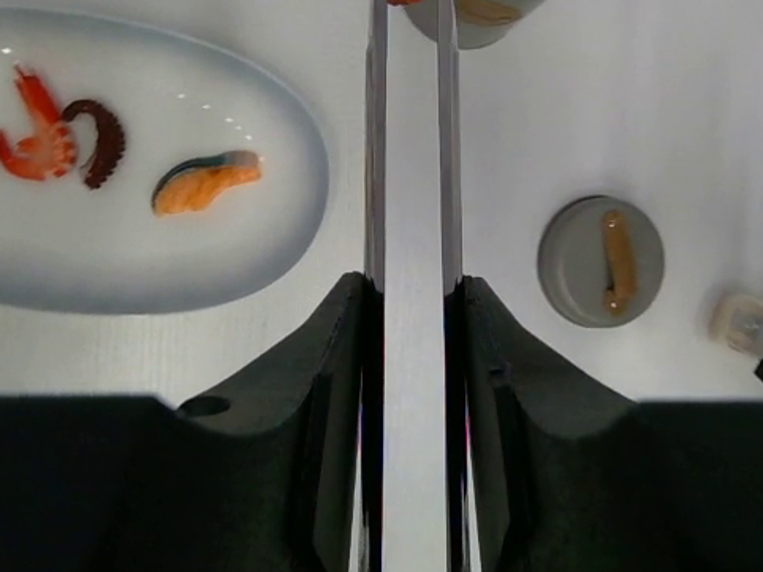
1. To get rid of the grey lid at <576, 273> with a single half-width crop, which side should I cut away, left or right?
right
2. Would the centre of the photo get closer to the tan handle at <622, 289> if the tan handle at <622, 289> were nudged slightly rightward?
no
